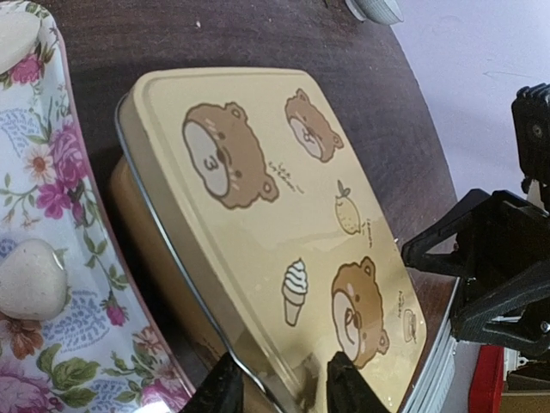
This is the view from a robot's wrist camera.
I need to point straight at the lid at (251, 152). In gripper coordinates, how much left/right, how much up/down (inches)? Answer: left by 0.5 inches / up by 2.5 inches
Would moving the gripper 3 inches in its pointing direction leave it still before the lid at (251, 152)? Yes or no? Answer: no
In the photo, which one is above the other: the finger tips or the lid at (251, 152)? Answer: the lid at (251, 152)
